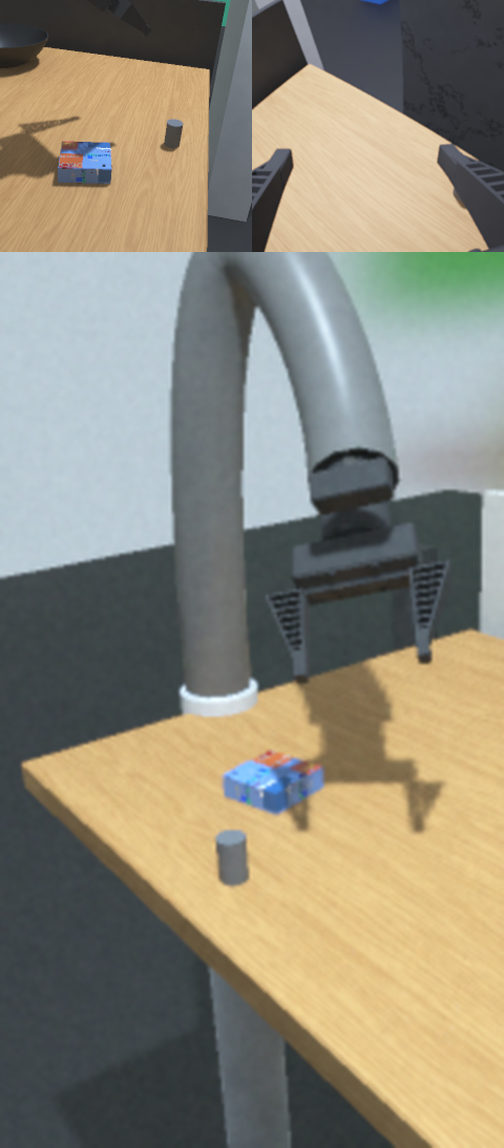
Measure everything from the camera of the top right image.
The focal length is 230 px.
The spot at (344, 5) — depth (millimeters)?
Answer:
It's about 2389mm away.
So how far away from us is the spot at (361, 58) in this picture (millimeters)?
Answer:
Close to 1720mm.
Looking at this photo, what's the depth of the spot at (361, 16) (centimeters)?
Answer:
Maybe 215.8cm.
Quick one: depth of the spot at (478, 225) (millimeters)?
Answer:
Maybe 82mm.
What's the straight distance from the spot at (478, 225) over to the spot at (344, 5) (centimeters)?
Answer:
~276.0cm
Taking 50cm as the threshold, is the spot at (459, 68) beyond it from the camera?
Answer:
Yes
